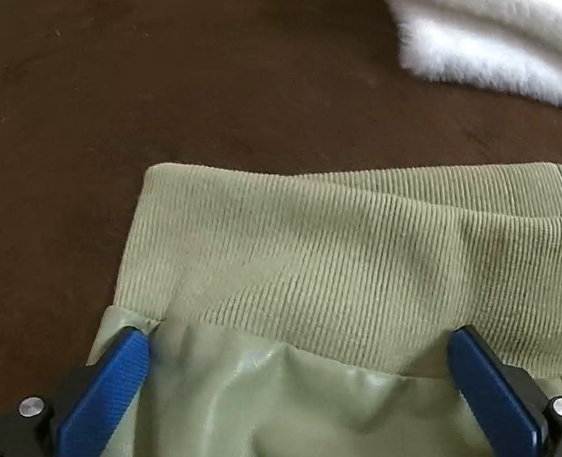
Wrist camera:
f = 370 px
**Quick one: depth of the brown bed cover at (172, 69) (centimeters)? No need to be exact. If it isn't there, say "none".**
17 cm

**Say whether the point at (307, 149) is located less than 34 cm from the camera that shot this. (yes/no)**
yes

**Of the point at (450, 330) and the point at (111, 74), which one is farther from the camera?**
the point at (111, 74)

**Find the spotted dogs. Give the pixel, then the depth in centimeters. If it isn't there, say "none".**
none

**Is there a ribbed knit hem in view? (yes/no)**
yes

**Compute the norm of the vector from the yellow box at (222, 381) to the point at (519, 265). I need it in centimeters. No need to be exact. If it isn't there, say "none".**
none

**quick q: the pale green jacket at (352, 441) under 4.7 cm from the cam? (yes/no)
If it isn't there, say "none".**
no

